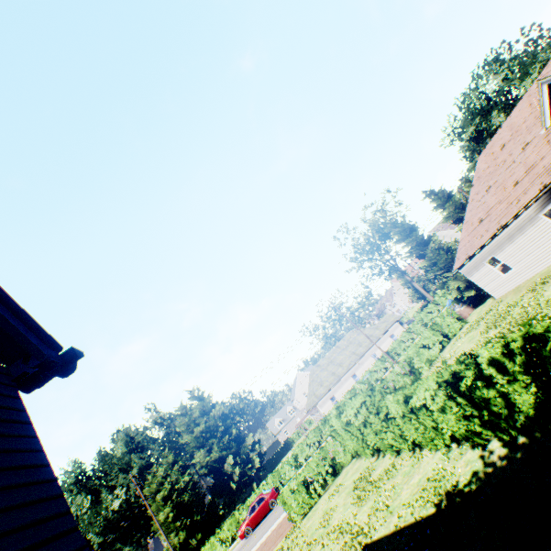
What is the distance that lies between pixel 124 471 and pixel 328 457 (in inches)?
2146

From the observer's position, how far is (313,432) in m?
34.8

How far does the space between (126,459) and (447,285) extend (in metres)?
62.5

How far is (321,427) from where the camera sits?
34.9m

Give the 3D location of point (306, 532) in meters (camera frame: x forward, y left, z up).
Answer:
(15.36, -1.62, -13.37)

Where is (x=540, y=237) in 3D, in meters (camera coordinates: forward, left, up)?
(17.49, -15.69, 2.23)

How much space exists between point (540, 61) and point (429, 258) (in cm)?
1618

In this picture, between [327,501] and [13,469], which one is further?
[327,501]

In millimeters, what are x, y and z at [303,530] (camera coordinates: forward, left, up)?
(15932, -1532, -13767)

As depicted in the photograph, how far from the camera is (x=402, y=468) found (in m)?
12.2

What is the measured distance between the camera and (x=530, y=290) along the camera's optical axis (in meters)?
17.3

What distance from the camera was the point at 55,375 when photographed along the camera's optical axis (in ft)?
12.3

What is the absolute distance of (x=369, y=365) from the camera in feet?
157

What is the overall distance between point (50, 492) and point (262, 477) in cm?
7922

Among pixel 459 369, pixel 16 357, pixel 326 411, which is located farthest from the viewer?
pixel 326 411

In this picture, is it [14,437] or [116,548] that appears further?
[116,548]

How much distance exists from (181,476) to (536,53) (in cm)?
7174

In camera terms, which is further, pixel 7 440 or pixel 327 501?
pixel 327 501

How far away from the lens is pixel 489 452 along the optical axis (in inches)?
332

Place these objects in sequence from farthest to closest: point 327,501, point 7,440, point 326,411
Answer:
point 326,411
point 327,501
point 7,440

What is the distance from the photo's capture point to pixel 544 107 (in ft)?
45.5

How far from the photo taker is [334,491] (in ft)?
55.7

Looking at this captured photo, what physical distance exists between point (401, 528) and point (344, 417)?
5.92m
